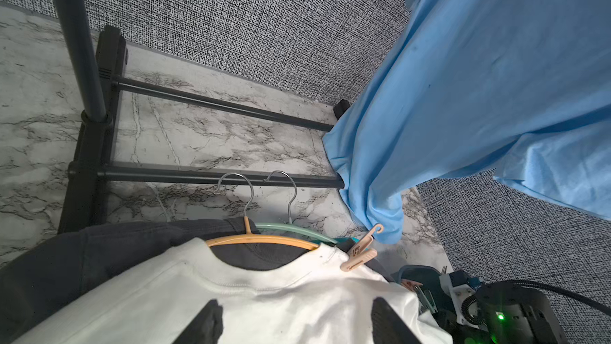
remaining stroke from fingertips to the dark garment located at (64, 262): 6.3 cm.
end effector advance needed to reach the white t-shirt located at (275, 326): 7.6 cm.
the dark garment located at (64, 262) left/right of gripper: Left.
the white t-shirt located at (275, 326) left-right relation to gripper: Left.
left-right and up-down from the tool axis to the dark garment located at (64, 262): Left 16.9 cm / down 3.9 cm.
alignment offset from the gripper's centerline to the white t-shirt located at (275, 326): Left 1.6 cm / down 13.1 cm.
